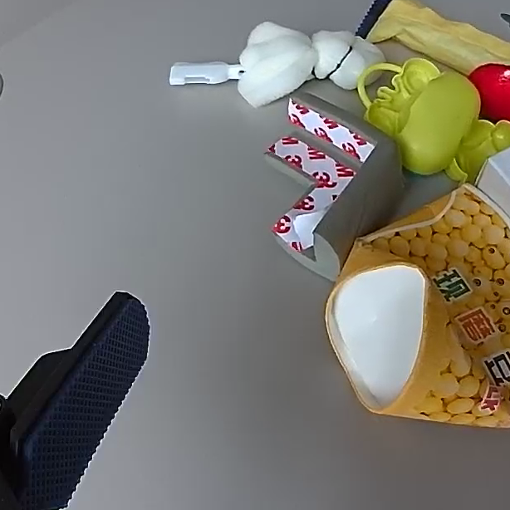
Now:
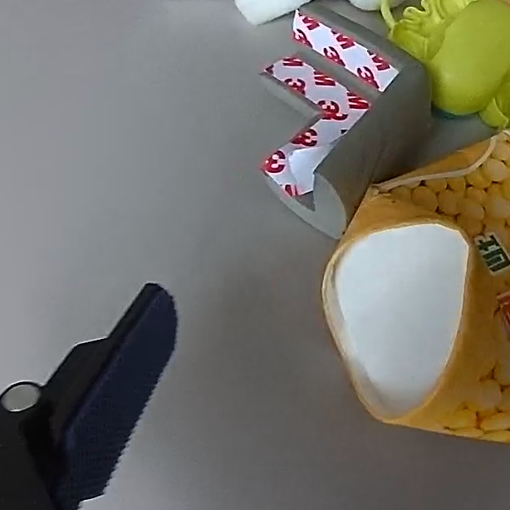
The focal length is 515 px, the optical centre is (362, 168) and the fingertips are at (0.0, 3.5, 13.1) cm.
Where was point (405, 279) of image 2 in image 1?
[385, 308]
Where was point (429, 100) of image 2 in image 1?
[400, 166]
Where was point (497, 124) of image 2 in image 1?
[459, 179]
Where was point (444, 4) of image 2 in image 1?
[411, 81]
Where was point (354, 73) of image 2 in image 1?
[339, 148]
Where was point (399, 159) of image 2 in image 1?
[379, 216]
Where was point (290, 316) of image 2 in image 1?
[301, 343]
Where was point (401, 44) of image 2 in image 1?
[375, 122]
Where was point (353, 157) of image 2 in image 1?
[342, 217]
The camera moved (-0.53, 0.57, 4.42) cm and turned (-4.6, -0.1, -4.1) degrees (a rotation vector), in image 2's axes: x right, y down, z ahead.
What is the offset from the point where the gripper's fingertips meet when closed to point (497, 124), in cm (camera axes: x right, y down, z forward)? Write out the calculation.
In image 1: (459, 179)
Lens distortion: too large to triangulate
Depth: about 18.1 cm
Right of the camera: about 4.9 cm
Down from the camera: about -1.6 cm
Offset = (right, down, depth) - fingertips = (4.9, -1.6, 18.1) - (0.0, 3.5, 13.1) = (4.9, -5.1, 5.0) cm
Between the fingers? no
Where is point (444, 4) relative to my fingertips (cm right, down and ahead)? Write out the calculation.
In image 1: (411, 81)
Lens distortion: too large to triangulate
Depth: about 19.4 cm
Right of the camera: about 3.3 cm
Down from the camera: about -6.5 cm
Offset = (right, down, depth) - fingertips = (3.3, -6.5, 19.4) - (0.0, 3.5, 13.1) = (3.3, -10.0, 6.3) cm
Between the fingers? no
